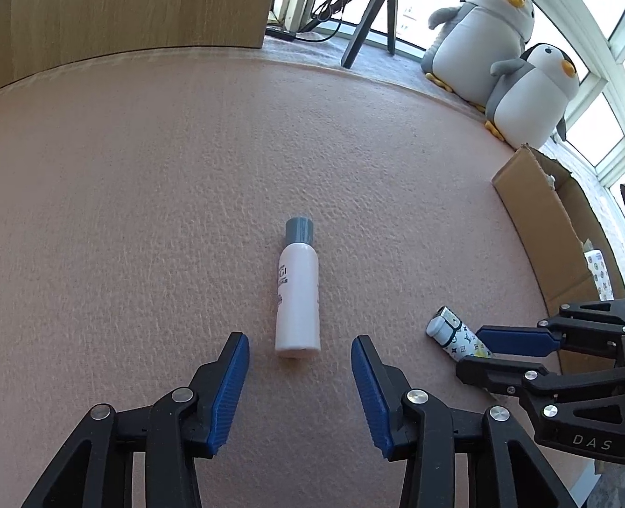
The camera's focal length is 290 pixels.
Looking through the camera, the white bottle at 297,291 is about 12.9 cm away.
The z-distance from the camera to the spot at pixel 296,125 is 22.1 cm.
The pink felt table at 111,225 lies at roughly 13.6 cm from the camera.
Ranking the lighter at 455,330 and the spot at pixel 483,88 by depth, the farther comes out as the spot at pixel 483,88.
